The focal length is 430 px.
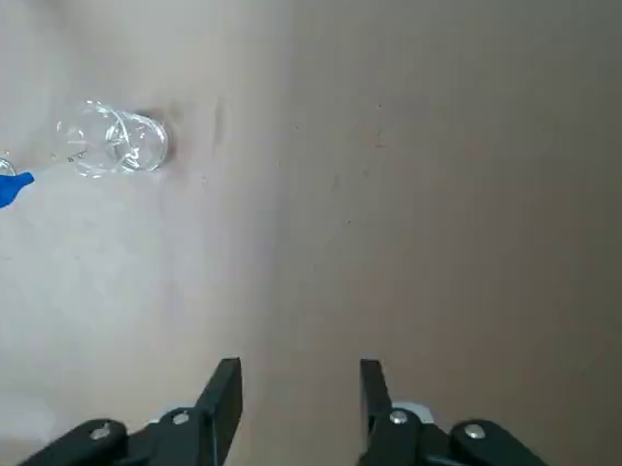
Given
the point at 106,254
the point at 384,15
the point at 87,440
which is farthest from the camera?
the point at 106,254

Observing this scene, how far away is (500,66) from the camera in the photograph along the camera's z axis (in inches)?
22.36

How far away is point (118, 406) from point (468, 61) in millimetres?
761

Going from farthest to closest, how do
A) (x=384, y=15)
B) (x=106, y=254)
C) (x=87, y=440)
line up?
(x=106, y=254) > (x=384, y=15) > (x=87, y=440)

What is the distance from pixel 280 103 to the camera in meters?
0.606

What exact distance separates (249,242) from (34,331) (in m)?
0.393

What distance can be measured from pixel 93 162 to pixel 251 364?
394 millimetres

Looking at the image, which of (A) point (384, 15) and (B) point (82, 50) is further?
(B) point (82, 50)

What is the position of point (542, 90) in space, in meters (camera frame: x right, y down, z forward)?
(0.319, -0.197, 0.567)

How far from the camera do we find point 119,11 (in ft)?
2.001

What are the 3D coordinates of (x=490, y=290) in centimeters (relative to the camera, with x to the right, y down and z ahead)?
(26.5, 8.5, 61.7)

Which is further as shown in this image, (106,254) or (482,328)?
(106,254)

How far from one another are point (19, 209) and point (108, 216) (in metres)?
0.147

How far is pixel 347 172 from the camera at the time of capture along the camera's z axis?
611 mm

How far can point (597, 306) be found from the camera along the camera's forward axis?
60.4 centimetres

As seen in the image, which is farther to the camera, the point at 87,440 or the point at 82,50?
the point at 82,50

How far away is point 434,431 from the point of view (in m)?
0.106

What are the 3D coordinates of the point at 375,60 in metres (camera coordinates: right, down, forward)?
(0.089, -0.240, 0.583)

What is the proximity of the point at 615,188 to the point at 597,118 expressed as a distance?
0.335 feet

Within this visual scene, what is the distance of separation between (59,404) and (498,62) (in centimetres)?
86.9

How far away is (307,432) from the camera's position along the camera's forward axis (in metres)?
0.682

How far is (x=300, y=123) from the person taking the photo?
607 mm

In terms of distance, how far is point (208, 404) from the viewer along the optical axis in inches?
4.61
